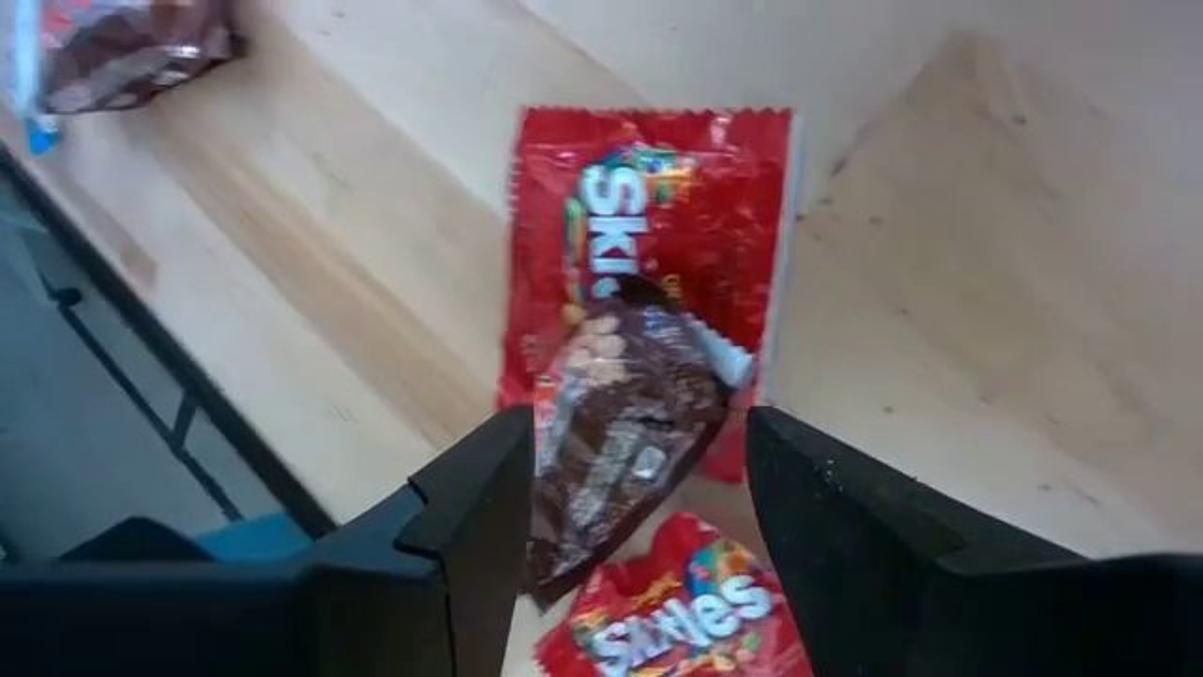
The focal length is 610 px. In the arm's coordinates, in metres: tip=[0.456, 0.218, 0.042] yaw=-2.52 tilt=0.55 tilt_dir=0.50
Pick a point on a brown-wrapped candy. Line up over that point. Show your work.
Brown-wrapped candy: at (628, 431)
Spot straight below the gripper: (699, 402)
Error right in the image: about -0.017 m
Error up in the image: about -0.011 m
Image right, in the arm's axes = (cos(yaw), sin(yaw)) = (cos(-2.52), sin(-2.52)) = (-0.813, -0.582)
Image up, in the arm's axes = (-sin(yaw), cos(yaw)) = (0.582, -0.813)
Move = error right * image right + error up * image up = -0.017 * (-0.813, -0.582) + (-0.011) * (0.582, -0.813) = (0.007, 0.019) m
Target = tip + move = (0.456, 0.218) + (0.007, 0.019) = (0.463, 0.237) m
Length of the move = sqrt(0.007^2 + 0.019^2) = 0.02025 m
Lined up to begin with (within 0.02 m)? 0.02025 >= 0.02, so no
